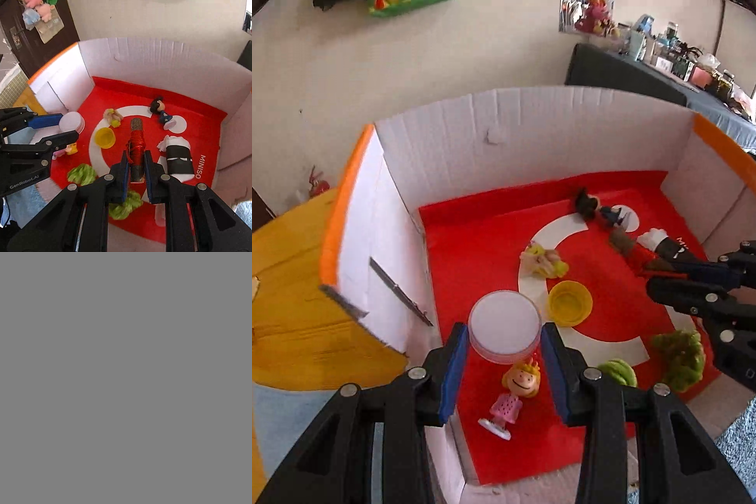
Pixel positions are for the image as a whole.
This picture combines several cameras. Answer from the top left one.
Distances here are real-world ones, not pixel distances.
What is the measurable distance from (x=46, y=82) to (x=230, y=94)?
0.265m

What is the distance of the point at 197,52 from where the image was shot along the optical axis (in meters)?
0.093

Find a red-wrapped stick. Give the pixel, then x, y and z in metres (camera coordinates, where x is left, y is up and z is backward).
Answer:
(135, 147), at (-0.010, -0.021, -0.115)

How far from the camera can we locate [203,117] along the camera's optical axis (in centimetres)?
15.1

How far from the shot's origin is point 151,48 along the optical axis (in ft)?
0.376

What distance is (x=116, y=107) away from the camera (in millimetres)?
193

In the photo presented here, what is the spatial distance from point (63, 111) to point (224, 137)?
0.264 metres

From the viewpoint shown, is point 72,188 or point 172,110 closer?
point 72,188

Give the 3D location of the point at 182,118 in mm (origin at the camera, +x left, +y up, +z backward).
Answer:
(-81, 11, -158)

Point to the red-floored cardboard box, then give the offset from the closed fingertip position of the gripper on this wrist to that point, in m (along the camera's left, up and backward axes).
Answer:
(175,63), offset (-0.045, 0.108, 0.011)

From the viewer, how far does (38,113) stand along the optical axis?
163 mm

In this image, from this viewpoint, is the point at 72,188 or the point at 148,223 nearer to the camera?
the point at 72,188

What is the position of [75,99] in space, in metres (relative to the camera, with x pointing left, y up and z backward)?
(0.102, 0.054, -0.224)

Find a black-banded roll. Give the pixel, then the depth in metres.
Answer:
(178, 157), 0.117 metres

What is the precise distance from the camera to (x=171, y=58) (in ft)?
0.376

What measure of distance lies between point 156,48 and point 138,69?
0.041m

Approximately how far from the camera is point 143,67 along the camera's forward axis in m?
0.141

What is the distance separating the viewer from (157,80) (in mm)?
150

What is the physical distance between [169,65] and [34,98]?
19.4 cm

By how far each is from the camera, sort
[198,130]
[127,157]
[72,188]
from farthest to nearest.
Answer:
[198,130]
[127,157]
[72,188]

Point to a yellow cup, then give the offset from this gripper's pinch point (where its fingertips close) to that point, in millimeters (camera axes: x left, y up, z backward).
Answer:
(105, 138), offset (41, 17, -39)
